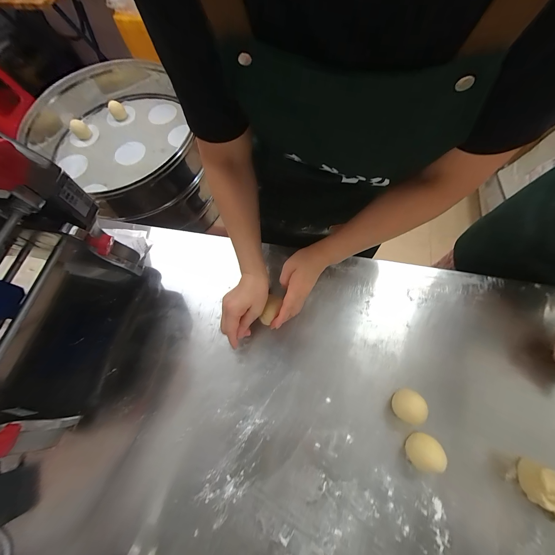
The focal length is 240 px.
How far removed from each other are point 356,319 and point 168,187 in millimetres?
694

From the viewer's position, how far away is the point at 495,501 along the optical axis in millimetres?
354

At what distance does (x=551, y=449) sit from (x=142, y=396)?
0.84 metres

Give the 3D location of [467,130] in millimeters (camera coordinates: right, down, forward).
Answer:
(174, -134, 217)

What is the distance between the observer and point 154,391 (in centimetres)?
64.5

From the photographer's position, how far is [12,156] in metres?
0.23

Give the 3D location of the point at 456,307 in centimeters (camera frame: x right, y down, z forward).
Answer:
(35.4, 6.0, 47.1)

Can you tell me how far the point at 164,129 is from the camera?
770 mm

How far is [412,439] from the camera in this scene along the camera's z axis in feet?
1.24

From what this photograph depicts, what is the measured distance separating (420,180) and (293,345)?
330mm

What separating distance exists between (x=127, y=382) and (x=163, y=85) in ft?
3.08

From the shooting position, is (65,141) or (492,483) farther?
(65,141)

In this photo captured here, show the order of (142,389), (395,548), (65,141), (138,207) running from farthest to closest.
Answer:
(65,141)
(138,207)
(142,389)
(395,548)

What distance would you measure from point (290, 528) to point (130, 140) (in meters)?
1.05

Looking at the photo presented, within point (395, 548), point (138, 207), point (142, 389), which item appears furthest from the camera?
point (138, 207)

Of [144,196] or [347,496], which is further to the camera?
[144,196]

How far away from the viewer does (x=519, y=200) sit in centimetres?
54.4

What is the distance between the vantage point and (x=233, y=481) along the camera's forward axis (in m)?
0.38

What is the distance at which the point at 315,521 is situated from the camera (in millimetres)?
353

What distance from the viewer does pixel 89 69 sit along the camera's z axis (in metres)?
0.75

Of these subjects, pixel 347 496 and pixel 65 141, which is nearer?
pixel 347 496

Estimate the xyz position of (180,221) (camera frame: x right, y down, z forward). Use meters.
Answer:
(-0.326, -0.188, 0.799)

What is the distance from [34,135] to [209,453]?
3.145ft
